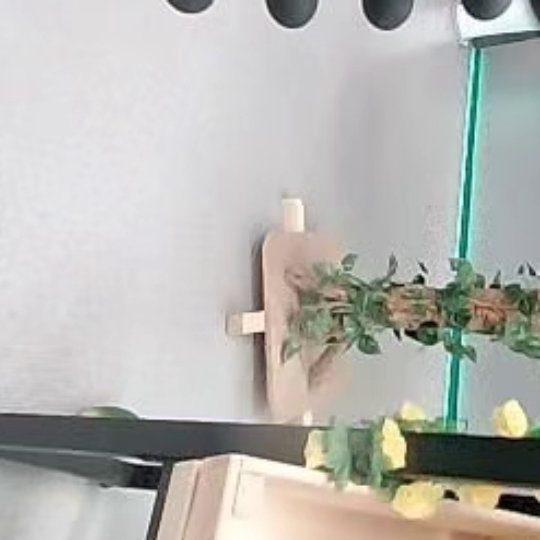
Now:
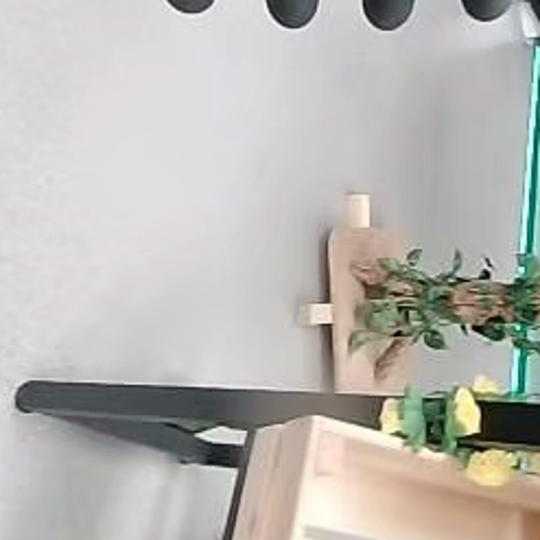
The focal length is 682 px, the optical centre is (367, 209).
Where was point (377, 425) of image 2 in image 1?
[300, 459]
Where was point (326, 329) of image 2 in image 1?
[259, 337]
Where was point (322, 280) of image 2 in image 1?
[255, 287]
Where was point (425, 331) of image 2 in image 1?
[359, 336]
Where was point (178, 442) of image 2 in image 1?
[96, 467]
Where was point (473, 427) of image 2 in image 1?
[399, 461]
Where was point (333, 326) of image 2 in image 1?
[266, 335]
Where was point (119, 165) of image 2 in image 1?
[30, 171]
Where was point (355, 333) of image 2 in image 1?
[288, 341]
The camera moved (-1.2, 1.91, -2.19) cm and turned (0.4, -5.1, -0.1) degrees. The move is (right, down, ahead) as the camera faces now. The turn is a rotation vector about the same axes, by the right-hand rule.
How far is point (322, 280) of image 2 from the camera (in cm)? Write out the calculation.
In image 1: (255, 287)
Lens distortion: small
Corrected for the turn = (255, 287) rotated by (-0.4, 5.1, 0.1) degrees = (316, 291)
Disparity in y = 291 - 280 = 11 px
Pixels from centre = 291 - 209 = 82 px
Depth = (focal length * move down - pixels from centre * move ahead) / disparity = (682 * 1.91 - 82 * (-2.19)) / 11 = (1302.62 - (-179.58)) / 11 = 1482.2 / 11 = 134.7 cm
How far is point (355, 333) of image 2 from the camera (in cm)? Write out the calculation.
In image 1: (288, 341)
Lens distortion: small
Corrected for the turn = (288, 341) rotated by (-0.4, 5.1, 0.1) degrees = (349, 345)
Disparity in y = 345 - 333 = 12 px
Pixels from centre = 345 - 209 = 136 px
Depth = (focal length * move down - pixels from centre * move ahead) / disparity = (682 * 1.91 - 136 * (-2.19)) / 12 = (1302.62 - (-297.84)) / 12 = 1600.46 / 12 = 133.4 cm
